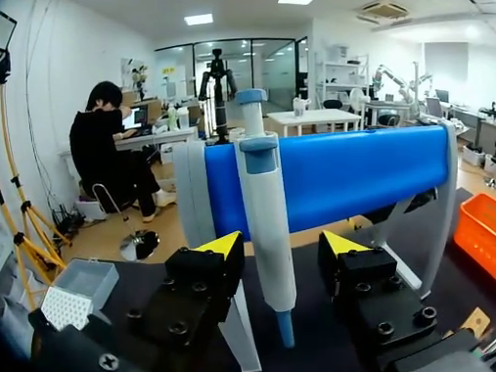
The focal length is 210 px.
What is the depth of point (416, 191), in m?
0.18
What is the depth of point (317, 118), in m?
1.72
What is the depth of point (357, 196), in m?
0.16
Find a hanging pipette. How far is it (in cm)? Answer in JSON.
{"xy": [262, 205], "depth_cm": 10.7}
